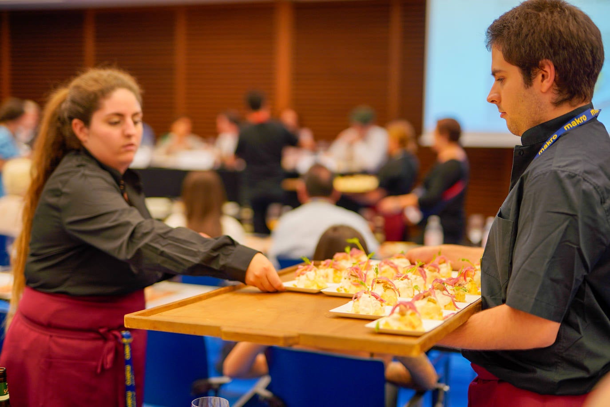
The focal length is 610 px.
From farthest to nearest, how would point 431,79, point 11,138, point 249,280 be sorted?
point 431,79, point 11,138, point 249,280

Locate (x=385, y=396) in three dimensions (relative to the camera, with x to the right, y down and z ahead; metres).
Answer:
(0.26, 0.61, 1.92)

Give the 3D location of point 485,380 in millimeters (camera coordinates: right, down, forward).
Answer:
(450, 440, 1510)

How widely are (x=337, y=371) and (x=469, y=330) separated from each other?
2.06 ft

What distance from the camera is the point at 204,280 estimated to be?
11.1 ft

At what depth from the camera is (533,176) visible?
128cm

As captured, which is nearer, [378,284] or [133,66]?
[378,284]

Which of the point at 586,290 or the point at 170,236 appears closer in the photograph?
the point at 586,290

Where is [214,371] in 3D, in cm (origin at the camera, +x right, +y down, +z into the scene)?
(-58, 109, 393)

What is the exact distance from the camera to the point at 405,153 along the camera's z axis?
6.44 metres

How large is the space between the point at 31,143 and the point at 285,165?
10.4ft

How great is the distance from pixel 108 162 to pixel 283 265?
71.3 inches

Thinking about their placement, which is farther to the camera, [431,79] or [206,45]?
[206,45]

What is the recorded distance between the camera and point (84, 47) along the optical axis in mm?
10781

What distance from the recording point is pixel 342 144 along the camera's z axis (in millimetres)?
8188

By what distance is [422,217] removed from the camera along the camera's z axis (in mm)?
5680

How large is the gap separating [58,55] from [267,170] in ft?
19.7

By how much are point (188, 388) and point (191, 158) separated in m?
6.38

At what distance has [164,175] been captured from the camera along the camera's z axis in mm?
7727

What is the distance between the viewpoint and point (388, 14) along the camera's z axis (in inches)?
353

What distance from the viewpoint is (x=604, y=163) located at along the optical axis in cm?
127

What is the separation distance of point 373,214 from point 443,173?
2241 mm

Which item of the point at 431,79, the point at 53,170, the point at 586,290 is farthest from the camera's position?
the point at 431,79
